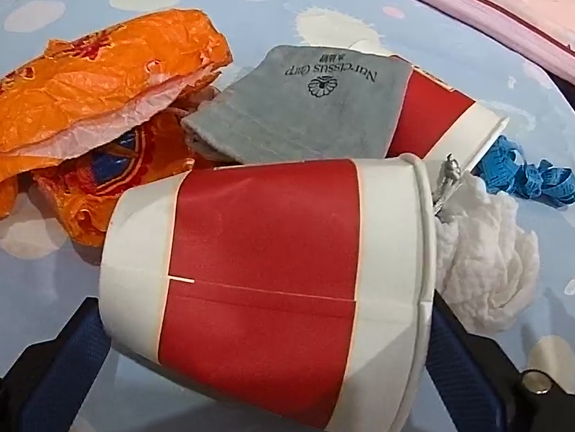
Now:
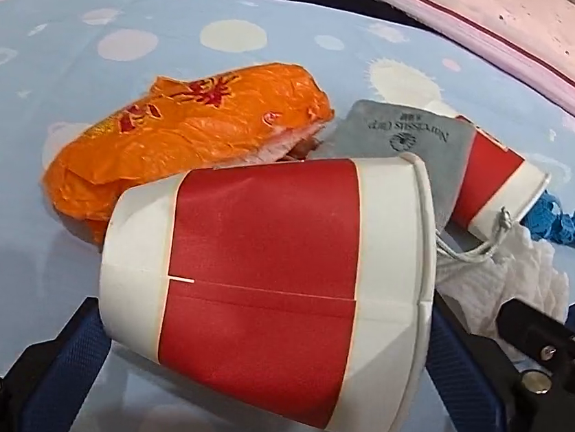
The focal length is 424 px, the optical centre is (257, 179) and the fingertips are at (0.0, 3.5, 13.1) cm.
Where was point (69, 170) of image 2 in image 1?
out of view
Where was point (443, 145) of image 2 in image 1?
[370, 85]
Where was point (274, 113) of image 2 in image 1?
[157, 60]
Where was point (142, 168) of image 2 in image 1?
[1, 133]
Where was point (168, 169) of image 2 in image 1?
[28, 132]
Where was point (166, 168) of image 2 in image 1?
[26, 131]
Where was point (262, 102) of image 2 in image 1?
[146, 50]
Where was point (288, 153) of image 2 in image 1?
[173, 103]
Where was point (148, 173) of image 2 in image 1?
[6, 137]
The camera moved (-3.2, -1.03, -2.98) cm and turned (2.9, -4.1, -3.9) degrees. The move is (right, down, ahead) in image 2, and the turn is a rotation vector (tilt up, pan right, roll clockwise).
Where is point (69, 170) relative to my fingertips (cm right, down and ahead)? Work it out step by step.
In image 1: out of view, so can't triangulate
Depth ≈ 17.5 cm
Right of the camera ≈ -8.3 cm
Down from the camera ≈ -0.4 cm
Offset = (right, down, depth) - fingertips = (-8.3, -0.4, 17.5) - (0.0, 3.5, 13.1) = (-8.3, -3.9, 4.4) cm
Between the fingers? no
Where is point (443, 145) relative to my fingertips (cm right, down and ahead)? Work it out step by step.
In image 1: (370, 85)
Lens distortion: too large to triangulate
Depth ≈ 20.5 cm
Right of the camera ≈ 9.7 cm
Down from the camera ≈ -1.8 cm
Offset = (right, down, depth) - fingertips = (9.7, -1.8, 20.5) - (0.0, 3.5, 13.1) = (9.7, -5.3, 7.4) cm
Between the fingers? no
